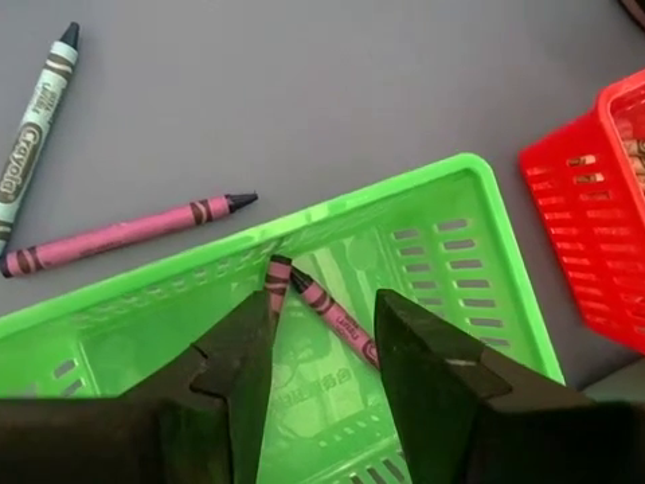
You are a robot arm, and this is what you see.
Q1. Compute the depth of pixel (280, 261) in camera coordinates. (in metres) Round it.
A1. around 0.16 metres

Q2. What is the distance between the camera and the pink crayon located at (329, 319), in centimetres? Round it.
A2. around 17 centimetres

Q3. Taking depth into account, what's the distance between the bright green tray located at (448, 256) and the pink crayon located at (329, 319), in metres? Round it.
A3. around 0.05 metres

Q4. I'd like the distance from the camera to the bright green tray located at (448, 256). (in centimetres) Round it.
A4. around 16 centimetres

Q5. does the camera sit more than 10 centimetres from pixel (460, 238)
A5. yes

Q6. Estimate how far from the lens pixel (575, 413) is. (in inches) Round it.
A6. around 2 inches

